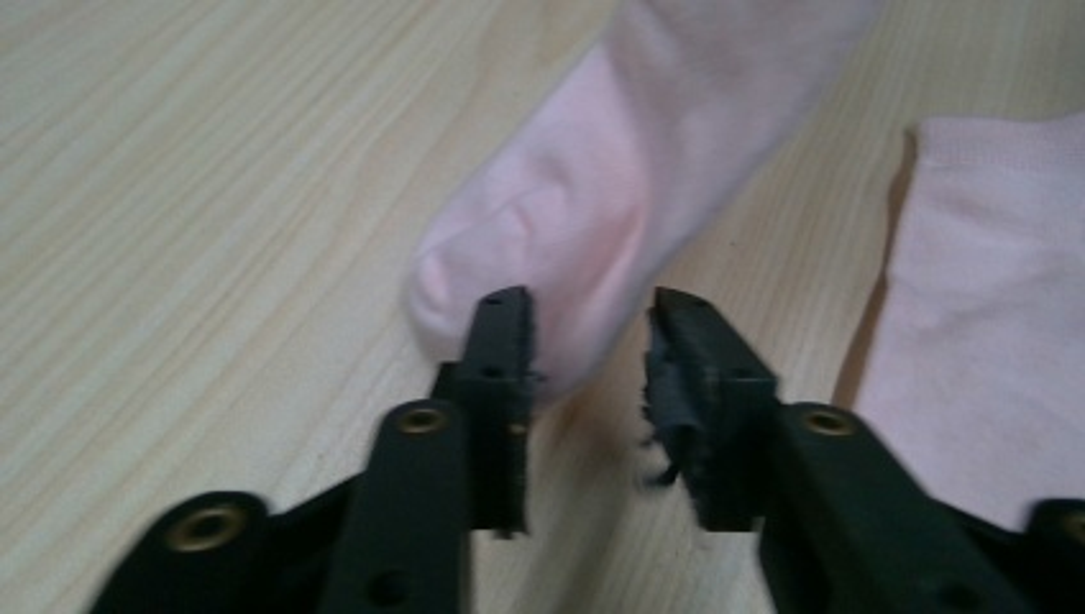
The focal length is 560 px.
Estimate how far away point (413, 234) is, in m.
0.150
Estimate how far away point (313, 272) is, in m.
0.145
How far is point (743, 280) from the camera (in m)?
0.139
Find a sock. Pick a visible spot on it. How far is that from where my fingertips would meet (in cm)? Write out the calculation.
Where the fingertips would meet: pixel (593, 339), depth: about 11.2 cm
Sock: pixel (564, 172), depth: about 14.1 cm
Forward = object depth - fingertip depth = 14.1 - 11.2 = 2.9 cm
Right of the fingertips: about -0.5 cm
Down from the fingertips: about -4.1 cm
Distance = sqrt(forward^2 + right^2 + down^2) = sqrt(2.9^2 + (-0.5)^2 + (-4.1)^2) = 5.0 cm
